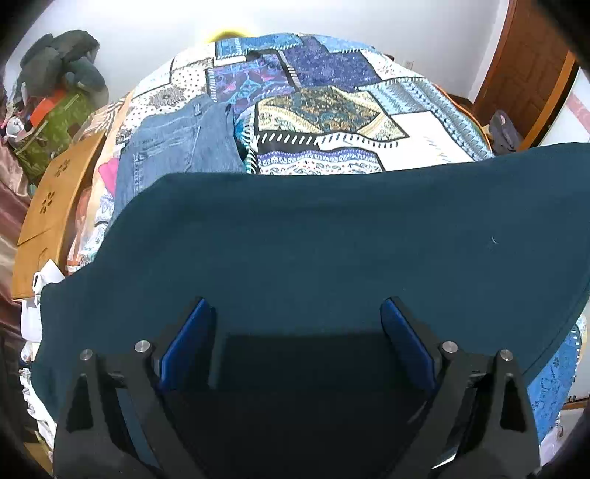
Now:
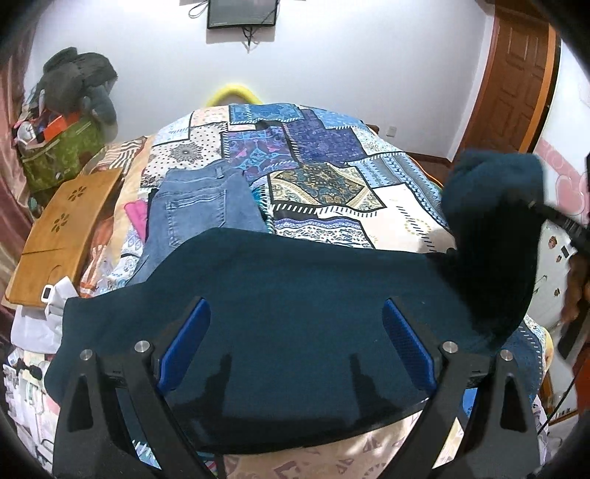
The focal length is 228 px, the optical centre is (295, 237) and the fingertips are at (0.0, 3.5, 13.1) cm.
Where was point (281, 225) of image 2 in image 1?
[268, 161]
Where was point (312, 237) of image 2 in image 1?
[309, 174]
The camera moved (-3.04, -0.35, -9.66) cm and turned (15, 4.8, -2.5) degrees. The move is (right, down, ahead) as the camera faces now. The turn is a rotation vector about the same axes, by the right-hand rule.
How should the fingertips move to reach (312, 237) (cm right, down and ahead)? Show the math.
Match in image 1: (309, 174)
Lens distortion: small
With the camera's turn undone = (309, 174) rotated by (-15, -4.8, 2.5) degrees = (291, 236)
Disparity in x = 291 - 312 = -21 px
Pixels from centre = 291 - 295 = -4 px
Depth = (focal length * move right - pixels from centre * move ahead) / disparity = (228 * (-3.04) - (-4) * (-9.66)) / (-21) = (-693.12 - 38.64) / (-21) = -731.76 / (-21) = 34.8 cm
Right of the camera = (x - centre x) * depth / focal length = (312 - 295) * 34.8 / 228 = 2.6 cm
Down from the camera = (y - centre y) * depth / focal length = (237 - 237) * 34.8 / 228 = 0.0 cm
Offset = (right, down, depth) - fingertips = (2.6, 0.0, 34.8) - (0.0, 3.5, 13.1) = (2.6, -3.5, 21.7) cm
Between the fingers? no
